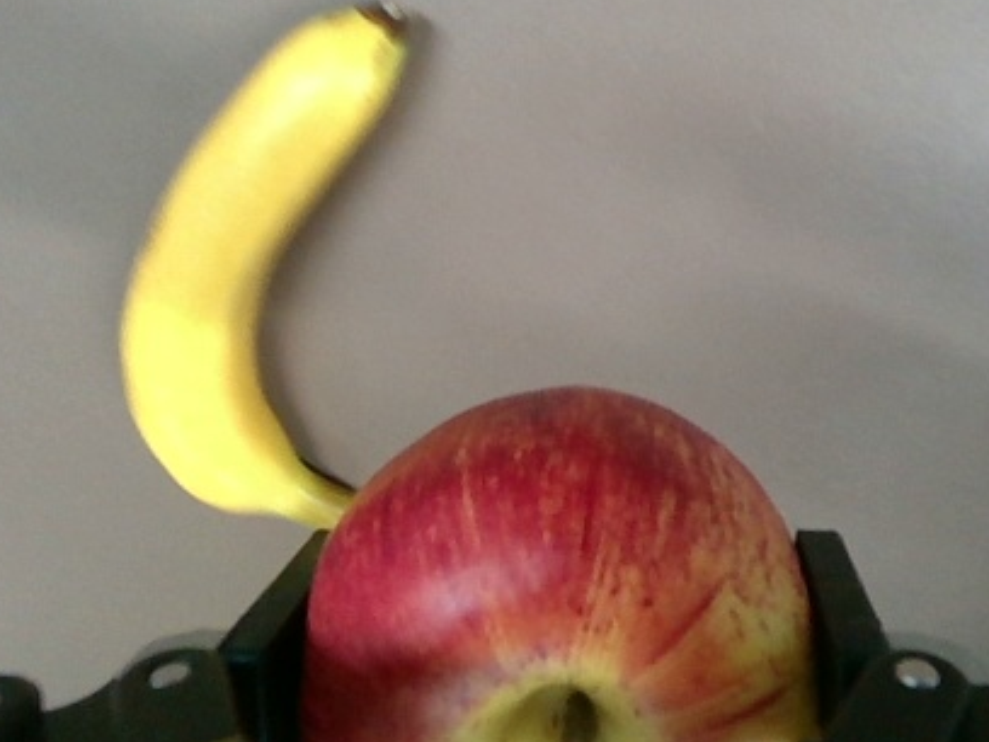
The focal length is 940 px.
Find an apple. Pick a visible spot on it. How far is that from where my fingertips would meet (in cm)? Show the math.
Where the fingertips would meet: pixel (574, 598), depth ≈ 16.4 cm
Apple: pixel (558, 609), depth ≈ 10.9 cm
Ahead = object depth − fingertip depth = 10.9 − 16.4 = -5.5 cm
Right of the fingertips ≈ 0.2 cm
Down from the fingertips ≈ -2.0 cm
Distance = √(ahead² + right² + down²) = √((-5.5)² + 0.2² + (-2.0)²) = 5.9 cm
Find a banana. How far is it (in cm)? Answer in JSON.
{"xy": [294, 122], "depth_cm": 28.5}
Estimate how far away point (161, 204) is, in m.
0.326
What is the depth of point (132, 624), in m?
0.370
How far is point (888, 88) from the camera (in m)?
0.320
